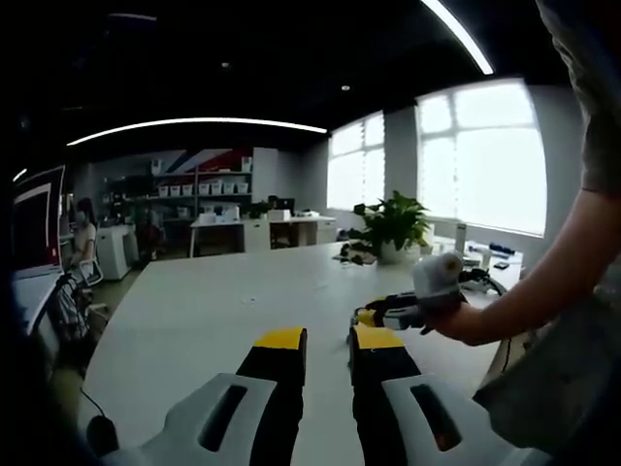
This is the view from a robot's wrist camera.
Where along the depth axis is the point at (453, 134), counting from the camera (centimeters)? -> 209 cm
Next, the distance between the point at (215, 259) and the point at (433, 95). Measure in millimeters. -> 3332 mm
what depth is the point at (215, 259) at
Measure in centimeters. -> 95 cm
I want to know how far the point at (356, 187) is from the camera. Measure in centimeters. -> 378 cm
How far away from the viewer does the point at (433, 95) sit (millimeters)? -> 2173 mm
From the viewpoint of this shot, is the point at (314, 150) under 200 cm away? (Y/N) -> N
